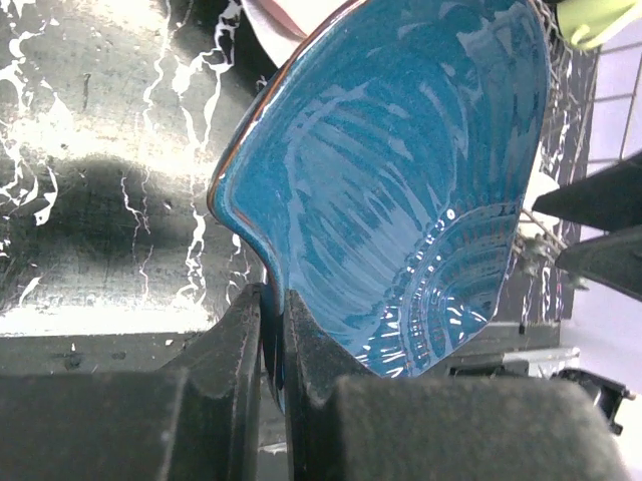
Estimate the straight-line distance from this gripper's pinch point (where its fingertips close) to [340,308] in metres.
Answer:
0.028

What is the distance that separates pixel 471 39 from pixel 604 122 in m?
0.798

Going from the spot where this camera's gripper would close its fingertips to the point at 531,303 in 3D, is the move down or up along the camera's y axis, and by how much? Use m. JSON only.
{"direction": "down", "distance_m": 0.077}

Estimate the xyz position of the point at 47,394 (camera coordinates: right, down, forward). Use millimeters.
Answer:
(-21, 12, 31)

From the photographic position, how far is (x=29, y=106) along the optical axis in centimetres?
24.1

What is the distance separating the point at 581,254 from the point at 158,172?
27.0 centimetres

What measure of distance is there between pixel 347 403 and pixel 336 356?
5.4cm

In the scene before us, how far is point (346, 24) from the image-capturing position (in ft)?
0.367

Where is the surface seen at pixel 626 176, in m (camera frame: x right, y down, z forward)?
(0.214, -0.045, 0.324)

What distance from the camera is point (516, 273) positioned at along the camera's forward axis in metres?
0.651

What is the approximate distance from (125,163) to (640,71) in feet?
2.799

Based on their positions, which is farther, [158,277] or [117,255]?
[158,277]

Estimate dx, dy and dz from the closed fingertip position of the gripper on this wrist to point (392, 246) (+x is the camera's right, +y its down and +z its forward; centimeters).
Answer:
(4.5, -1.7, 2.8)

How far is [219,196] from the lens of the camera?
0.089 meters

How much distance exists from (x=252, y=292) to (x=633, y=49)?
2.991 ft

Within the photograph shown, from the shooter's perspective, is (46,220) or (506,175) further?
(46,220)

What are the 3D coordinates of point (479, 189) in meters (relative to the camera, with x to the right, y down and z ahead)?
(0.066, -0.021, 0.188)

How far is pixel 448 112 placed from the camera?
16.4 cm

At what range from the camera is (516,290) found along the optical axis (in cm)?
65.5

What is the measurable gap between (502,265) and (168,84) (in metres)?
0.243

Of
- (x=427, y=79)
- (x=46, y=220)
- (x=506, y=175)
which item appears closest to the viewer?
(x=427, y=79)

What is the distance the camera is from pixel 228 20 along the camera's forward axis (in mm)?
325

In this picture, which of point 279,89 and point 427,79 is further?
point 427,79

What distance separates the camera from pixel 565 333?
0.807m

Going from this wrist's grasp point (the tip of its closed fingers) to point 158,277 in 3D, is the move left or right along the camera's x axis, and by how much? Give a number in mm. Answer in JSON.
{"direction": "left", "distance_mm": 99}

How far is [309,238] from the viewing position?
0.146 metres

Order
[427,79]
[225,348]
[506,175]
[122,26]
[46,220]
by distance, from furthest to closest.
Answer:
[122,26]
[46,220]
[506,175]
[427,79]
[225,348]
